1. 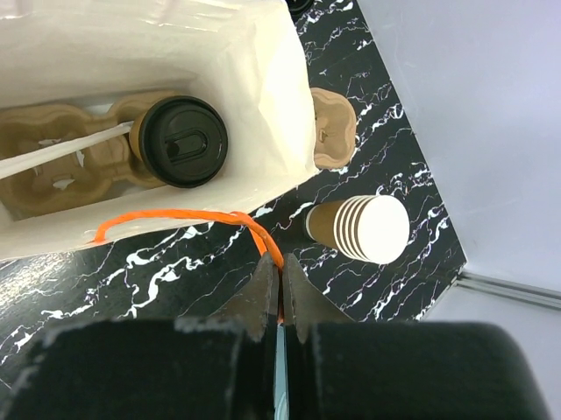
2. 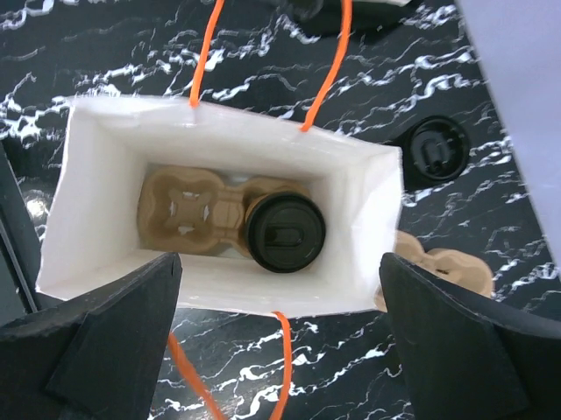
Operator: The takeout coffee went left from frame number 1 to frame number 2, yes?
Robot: no
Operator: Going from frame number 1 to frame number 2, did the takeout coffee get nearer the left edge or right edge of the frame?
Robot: right edge
